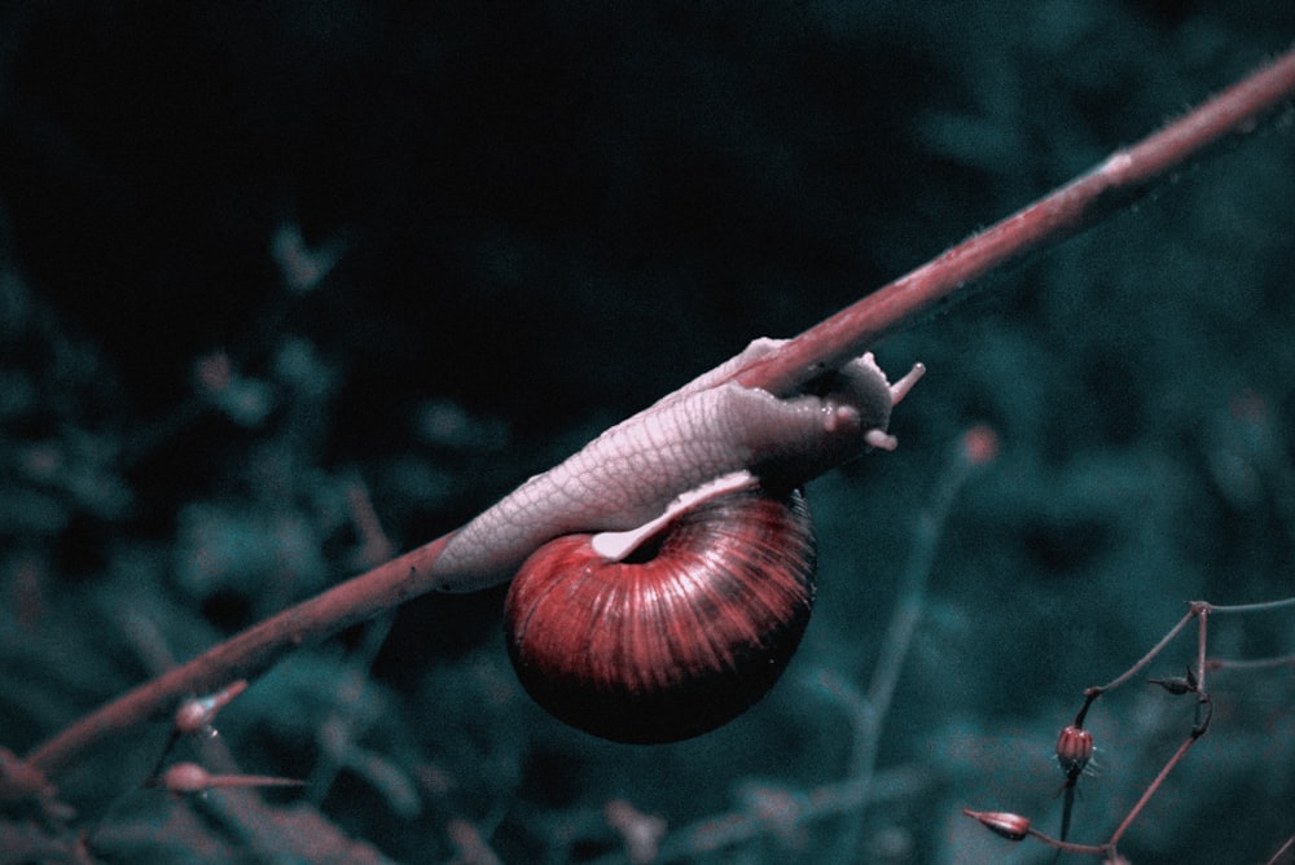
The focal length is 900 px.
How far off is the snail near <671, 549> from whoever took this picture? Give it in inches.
4 inches
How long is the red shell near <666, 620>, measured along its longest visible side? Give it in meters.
0.03 meters
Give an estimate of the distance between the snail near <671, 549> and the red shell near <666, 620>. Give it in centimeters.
1 centimeter
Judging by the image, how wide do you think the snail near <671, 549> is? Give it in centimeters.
3 centimeters
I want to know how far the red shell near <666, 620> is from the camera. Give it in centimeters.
10 centimeters
